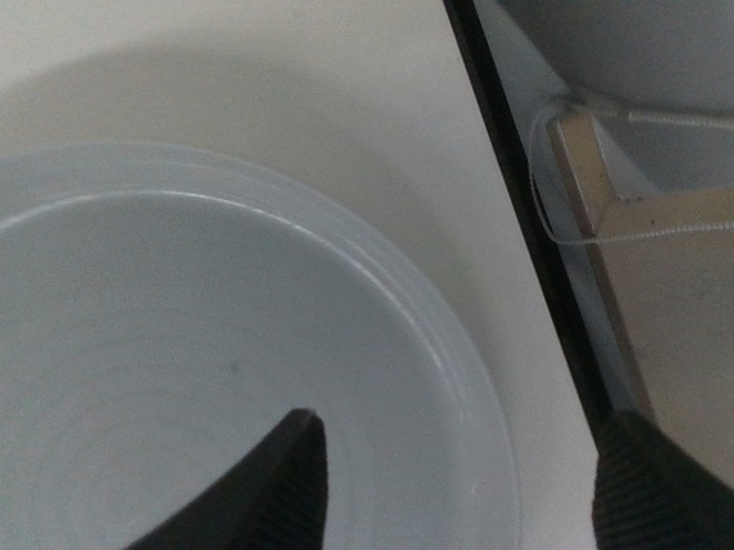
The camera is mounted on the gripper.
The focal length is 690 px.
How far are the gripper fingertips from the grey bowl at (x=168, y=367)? 0.094 metres.
